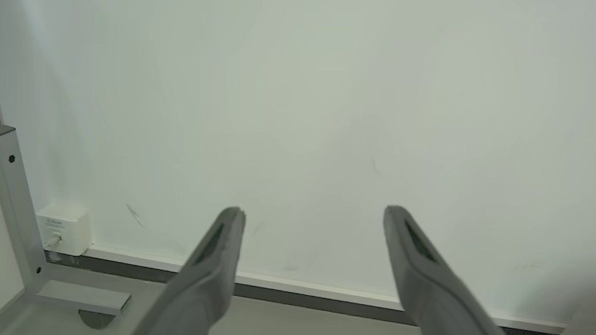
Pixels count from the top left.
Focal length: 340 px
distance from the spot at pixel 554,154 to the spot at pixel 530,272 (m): 0.266
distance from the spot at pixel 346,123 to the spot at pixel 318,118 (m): 0.050
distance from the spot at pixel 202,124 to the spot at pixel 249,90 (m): 0.109
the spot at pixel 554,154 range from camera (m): 0.590
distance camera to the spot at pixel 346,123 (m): 0.605
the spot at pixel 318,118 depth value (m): 0.606
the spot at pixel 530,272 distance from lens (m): 0.687
